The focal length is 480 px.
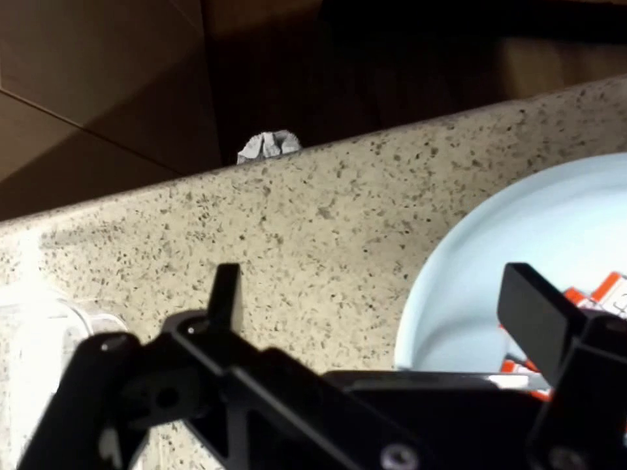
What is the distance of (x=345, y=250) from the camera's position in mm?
296

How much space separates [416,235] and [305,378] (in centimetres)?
20.9

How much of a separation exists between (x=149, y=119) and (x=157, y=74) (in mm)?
115

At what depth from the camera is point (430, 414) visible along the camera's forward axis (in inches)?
3.54

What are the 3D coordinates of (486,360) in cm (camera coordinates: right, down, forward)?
(9.2, 6.7, 26.2)

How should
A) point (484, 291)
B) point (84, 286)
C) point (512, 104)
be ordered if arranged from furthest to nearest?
point (84, 286) → point (512, 104) → point (484, 291)

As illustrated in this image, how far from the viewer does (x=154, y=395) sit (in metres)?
0.111

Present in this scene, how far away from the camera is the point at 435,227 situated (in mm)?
285

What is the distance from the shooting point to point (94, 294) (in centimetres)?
33.4

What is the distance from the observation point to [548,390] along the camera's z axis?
247 millimetres

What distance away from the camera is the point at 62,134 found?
1.993 feet

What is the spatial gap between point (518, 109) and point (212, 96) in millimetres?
1019

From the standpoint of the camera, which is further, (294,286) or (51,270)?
(51,270)

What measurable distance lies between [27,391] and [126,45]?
2.170 feet

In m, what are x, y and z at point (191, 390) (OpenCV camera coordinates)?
(-0.030, 0.038, 0.114)

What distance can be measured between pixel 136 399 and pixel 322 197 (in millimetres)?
213

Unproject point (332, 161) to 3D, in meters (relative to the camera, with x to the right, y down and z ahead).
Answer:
(0.012, -0.047, 0.304)

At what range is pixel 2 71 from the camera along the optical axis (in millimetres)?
526

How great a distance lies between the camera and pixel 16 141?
526 mm

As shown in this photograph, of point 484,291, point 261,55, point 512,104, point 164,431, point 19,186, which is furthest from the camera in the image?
point 261,55

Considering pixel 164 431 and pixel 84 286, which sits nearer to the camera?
pixel 164 431

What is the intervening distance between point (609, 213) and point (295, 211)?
16.6 cm

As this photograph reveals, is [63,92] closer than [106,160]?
Yes
